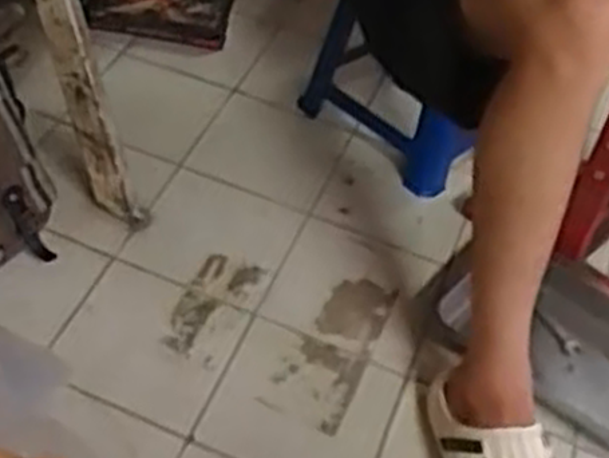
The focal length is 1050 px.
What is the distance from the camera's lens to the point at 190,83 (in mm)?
1533

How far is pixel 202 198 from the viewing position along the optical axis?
4.577 feet

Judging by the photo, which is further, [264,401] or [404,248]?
[404,248]

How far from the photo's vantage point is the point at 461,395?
1146 millimetres

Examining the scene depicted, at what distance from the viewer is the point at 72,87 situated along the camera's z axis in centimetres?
120.1

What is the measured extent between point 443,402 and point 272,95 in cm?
58.3

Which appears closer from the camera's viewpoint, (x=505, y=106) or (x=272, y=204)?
(x=505, y=106)

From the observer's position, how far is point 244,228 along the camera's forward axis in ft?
4.467

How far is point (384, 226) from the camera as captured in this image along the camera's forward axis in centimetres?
141.3

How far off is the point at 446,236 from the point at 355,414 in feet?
1.037

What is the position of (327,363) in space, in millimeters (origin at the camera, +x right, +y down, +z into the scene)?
(25, 156, 1257)

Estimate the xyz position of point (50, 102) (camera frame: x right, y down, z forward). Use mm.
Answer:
(-376, -187, 1515)

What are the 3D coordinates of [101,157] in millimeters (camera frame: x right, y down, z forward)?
(-249, -87, 1262)

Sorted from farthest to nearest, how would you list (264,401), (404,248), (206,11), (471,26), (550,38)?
(206,11) → (404,248) → (264,401) → (471,26) → (550,38)

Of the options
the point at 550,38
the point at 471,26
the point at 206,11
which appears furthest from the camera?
the point at 206,11

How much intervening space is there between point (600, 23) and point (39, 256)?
2.244 feet

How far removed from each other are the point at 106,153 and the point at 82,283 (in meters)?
0.159

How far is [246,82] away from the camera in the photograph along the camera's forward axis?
1574 millimetres

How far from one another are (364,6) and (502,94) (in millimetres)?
333

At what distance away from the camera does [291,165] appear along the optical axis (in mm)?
1455

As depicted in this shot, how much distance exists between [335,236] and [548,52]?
0.476m

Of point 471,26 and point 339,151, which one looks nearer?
point 471,26

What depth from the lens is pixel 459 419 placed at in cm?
116.1
